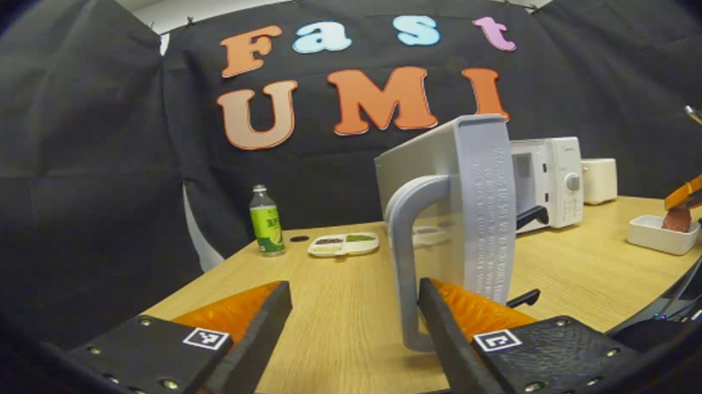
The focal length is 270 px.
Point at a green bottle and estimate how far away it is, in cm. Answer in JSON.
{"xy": [266, 221], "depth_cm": 58.8}
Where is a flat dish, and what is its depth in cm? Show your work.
Location: (344, 244)
Endpoints: (307, 247), (378, 242)
Span in the image = √((378 − 307)² + (247 − 242)²) = 71 px
True span ≈ 17.1 cm
Distance from the camera = focal length × true span / span in the image = 270 × 17.1 / 71 = 65.0 cm
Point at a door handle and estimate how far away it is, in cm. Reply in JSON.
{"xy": [408, 250], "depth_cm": 14.3}
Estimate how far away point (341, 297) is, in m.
0.369
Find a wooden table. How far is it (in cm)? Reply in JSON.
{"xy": [329, 319], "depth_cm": 30.6}
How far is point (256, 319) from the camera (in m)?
0.097
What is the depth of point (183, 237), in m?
0.936
